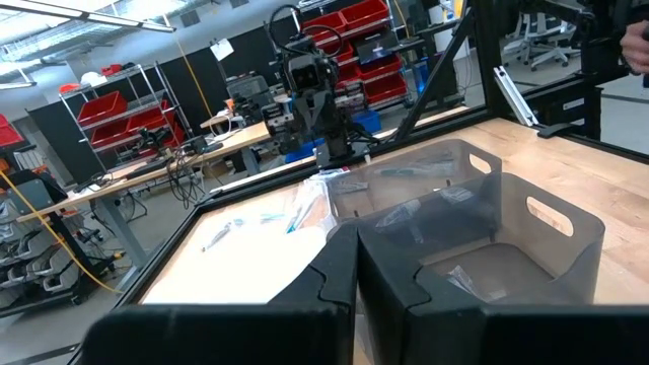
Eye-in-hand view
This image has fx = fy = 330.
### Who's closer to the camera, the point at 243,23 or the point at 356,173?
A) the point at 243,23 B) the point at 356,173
B)

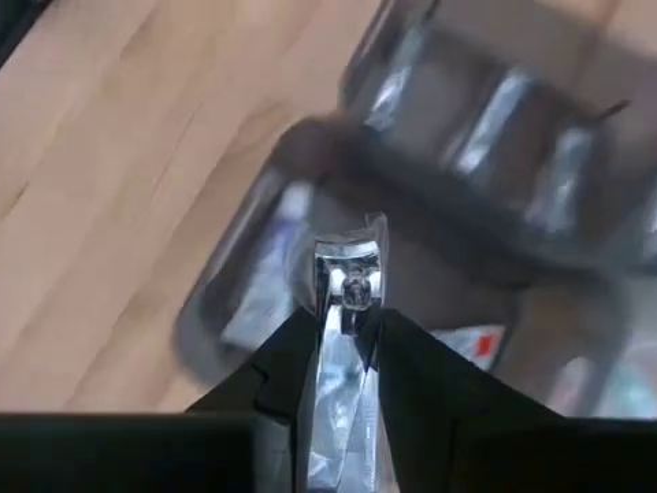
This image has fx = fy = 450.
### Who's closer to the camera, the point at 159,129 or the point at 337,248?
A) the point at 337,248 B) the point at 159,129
A)

